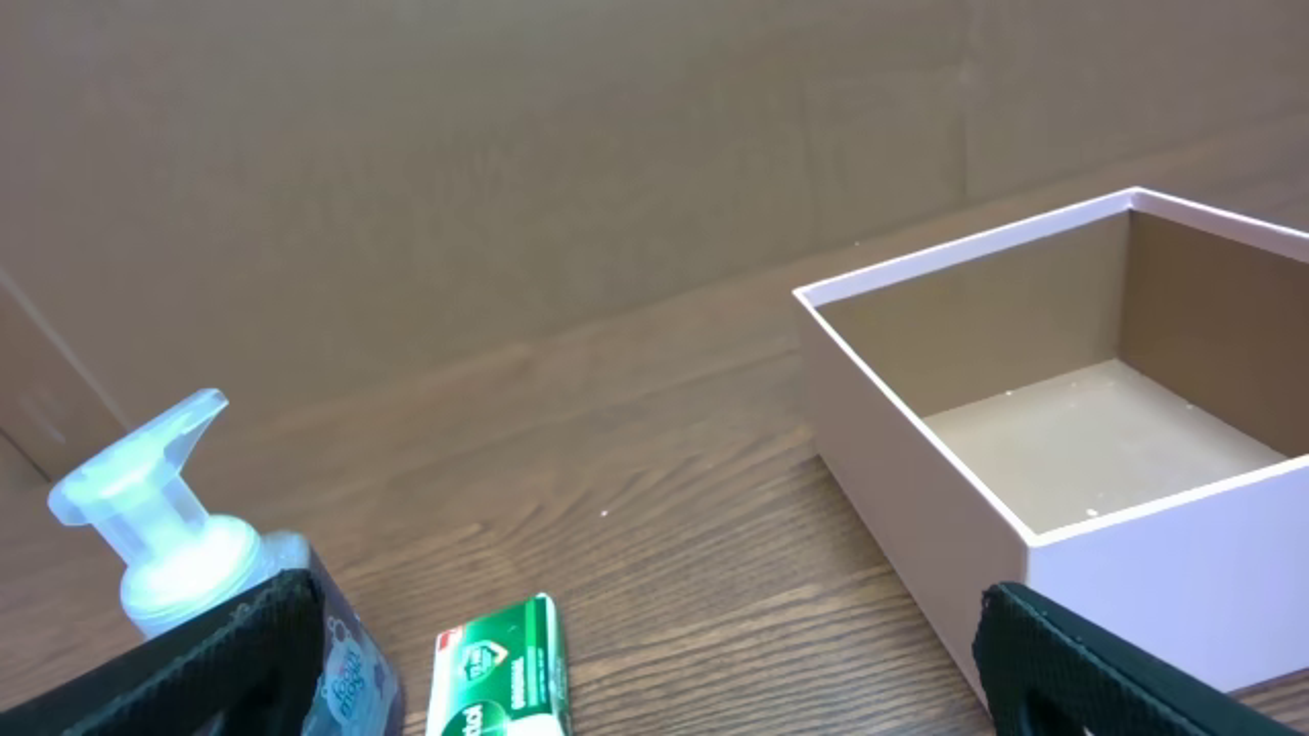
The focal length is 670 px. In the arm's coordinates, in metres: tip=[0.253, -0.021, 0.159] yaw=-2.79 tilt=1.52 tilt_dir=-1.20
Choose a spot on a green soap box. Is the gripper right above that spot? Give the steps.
Green soap box: pixel (502, 675)
Going straight down, the gripper lands: below the image
Error right in the image ≈ -0.099 m
Error up in the image ≈ 0.105 m
Image right, in the arm's axes = (cos(yaw), sin(yaw)) = (cos(-2.79), sin(-2.79)) = (-0.939, -0.344)
Image up, in the arm's axes = (-sin(yaw), cos(yaw)) = (0.344, -0.939)
Move = error right × image right + error up × image up = -0.099 × (-0.939, -0.344) + 0.105 × (0.344, -0.939) = (0.129, -0.065) m
Target = tip + move = (0.253, -0.021) + (0.129, -0.065) = (0.382, -0.086) m
Distance to move = √(0.129² + (-0.065)²) = 0.144 m
Lined up (within 0.02 m)? 0.144 ≥ 0.02, so no
